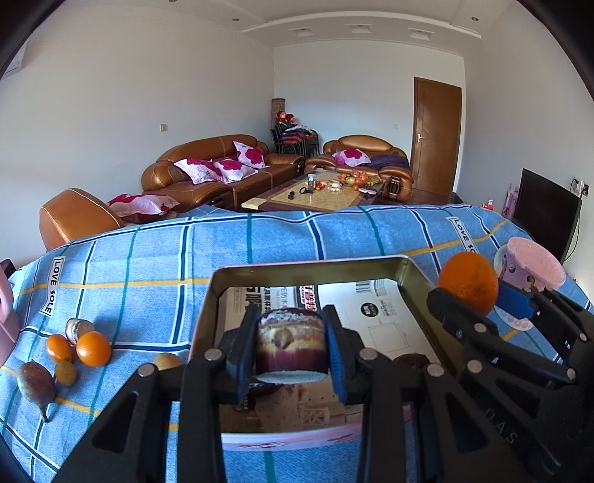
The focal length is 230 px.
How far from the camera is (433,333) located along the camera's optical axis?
7.00 inches

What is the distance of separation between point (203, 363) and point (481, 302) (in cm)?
14.4

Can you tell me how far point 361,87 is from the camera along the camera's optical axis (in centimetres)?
307.0

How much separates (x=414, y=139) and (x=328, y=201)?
3079 mm

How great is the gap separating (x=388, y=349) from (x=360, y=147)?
3693 mm

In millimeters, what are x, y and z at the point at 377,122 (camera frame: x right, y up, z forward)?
(1516, 2301, 3275)

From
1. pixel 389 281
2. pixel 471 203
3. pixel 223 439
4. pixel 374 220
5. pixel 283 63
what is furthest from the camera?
pixel 283 63

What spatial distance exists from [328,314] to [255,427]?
0.102 meters

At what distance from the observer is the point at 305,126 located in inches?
146.55

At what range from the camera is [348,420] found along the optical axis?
0.125 meters

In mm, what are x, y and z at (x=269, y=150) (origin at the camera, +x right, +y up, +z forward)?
(-376, 1871, 3813)

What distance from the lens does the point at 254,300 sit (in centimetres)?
22.3

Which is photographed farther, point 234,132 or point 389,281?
point 234,132

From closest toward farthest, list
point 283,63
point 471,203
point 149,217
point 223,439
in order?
1. point 223,439
2. point 149,217
3. point 471,203
4. point 283,63

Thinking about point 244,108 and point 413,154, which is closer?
point 244,108

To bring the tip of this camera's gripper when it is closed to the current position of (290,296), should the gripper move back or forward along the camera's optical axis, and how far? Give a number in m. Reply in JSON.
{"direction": "forward", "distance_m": 0.098}

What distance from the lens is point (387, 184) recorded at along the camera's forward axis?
274.2 centimetres

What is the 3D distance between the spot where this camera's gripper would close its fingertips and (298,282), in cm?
9.9

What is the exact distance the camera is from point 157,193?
1.744m

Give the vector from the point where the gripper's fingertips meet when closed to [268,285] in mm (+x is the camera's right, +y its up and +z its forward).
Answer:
(-22, 3, 96)

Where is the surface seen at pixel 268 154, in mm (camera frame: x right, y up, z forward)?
(-330, 1524, 3254)

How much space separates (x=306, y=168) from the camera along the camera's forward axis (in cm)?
319.1

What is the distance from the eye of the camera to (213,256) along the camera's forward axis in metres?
0.247

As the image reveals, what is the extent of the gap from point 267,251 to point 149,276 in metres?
0.145

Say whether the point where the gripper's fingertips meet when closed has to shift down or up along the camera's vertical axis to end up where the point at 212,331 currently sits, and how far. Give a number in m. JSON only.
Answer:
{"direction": "down", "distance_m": 0.031}

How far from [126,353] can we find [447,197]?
454.3 cm

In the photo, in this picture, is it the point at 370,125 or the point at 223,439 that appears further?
the point at 370,125
